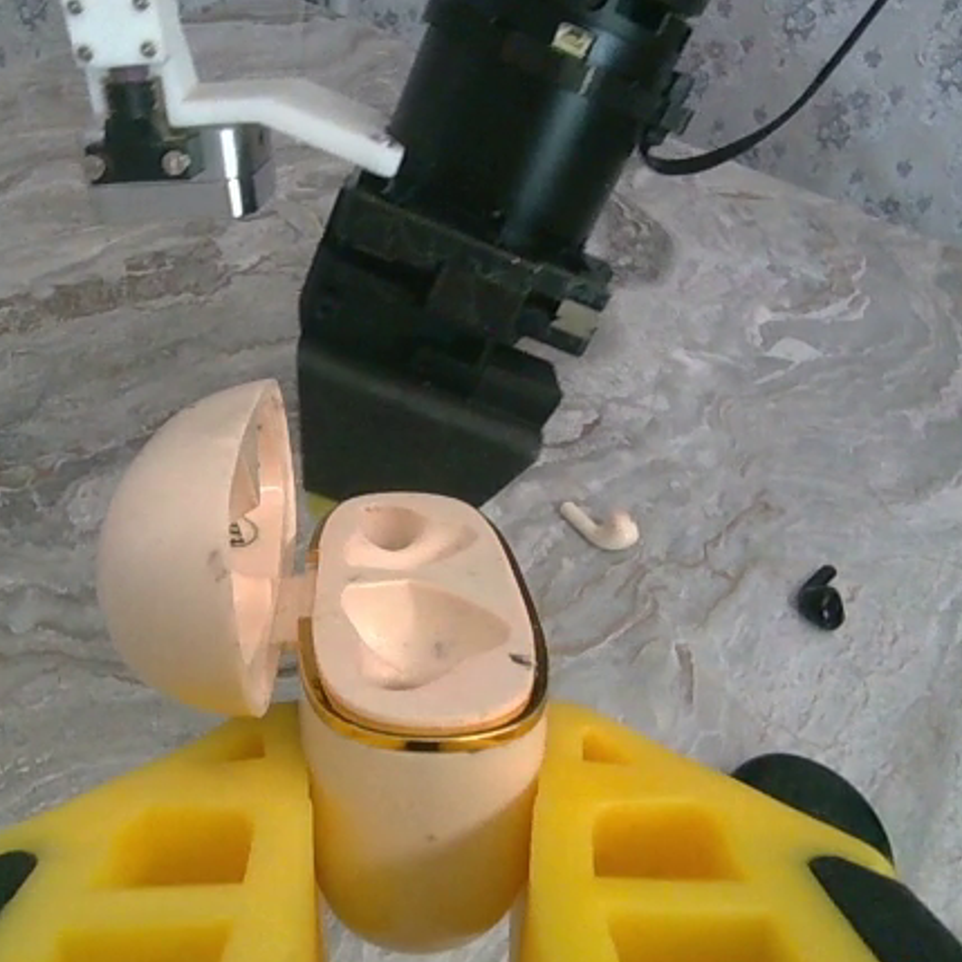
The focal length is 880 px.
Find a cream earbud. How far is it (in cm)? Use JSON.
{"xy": [597, 528], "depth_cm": 33.8}
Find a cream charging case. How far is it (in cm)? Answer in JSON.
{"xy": [418, 797], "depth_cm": 6.8}
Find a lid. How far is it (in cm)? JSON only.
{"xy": [198, 548], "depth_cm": 6.8}
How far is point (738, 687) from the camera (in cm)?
30.2
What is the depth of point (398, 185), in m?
0.199
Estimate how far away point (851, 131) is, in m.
0.675
